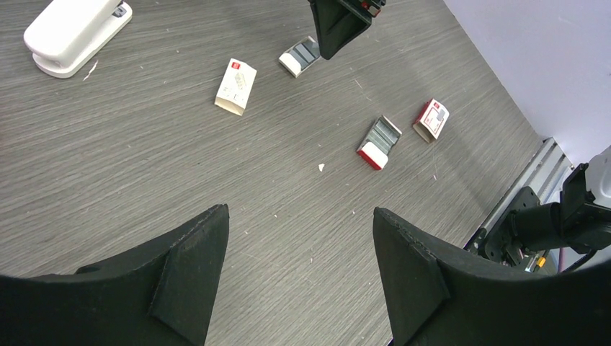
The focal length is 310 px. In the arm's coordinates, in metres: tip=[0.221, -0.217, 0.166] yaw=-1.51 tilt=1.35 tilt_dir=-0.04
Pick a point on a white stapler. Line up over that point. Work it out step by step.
White stapler: at (70, 30)
Where the gripper would land: (226, 264)
Offset right in the image ≈ -0.154 m
Offset up in the image ≈ 0.161 m
Image right, in the arm's axes = (cos(yaw), sin(yaw)) = (cos(-1.51), sin(-1.51)) = (0.061, -0.998)
Image up, in the arm's axes = (-sin(yaw), cos(yaw)) = (0.998, 0.061)
Move = offset right × image right + offset up × image up = -0.154 × (0.061, -0.998) + 0.161 × (0.998, 0.061) = (0.151, 0.164) m
Target = tip + move = (0.221, -0.217) + (0.151, 0.164) = (0.372, -0.053) m
Length of the move = √(0.151² + 0.164²) = 0.223 m
Lined up to begin with (within 0.02 m)? 0.223 ≥ 0.02, so no
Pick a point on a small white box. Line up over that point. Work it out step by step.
Small white box: at (232, 95)
Where the gripper would land: (226, 264)
Offset right in the image ≈ -0.018 m
Offset up in the image ≈ 0.161 m
Image right, in the arm's axes = (cos(yaw), sin(yaw)) = (cos(-1.51), sin(-1.51)) = (0.061, -0.998)
Image up, in the arm's axes = (-sin(yaw), cos(yaw)) = (0.998, 0.061)
Move = offset right × image right + offset up × image up = -0.018 × (0.061, -0.998) + 0.161 × (0.998, 0.061) = (0.160, 0.028) m
Target = tip + move = (0.221, -0.217) + (0.160, 0.028) = (0.381, -0.189) m
Length of the move = √(0.160² + 0.028²) = 0.162 m
Lined up to begin with (within 0.02 m)? 0.162 ≥ 0.02, so no
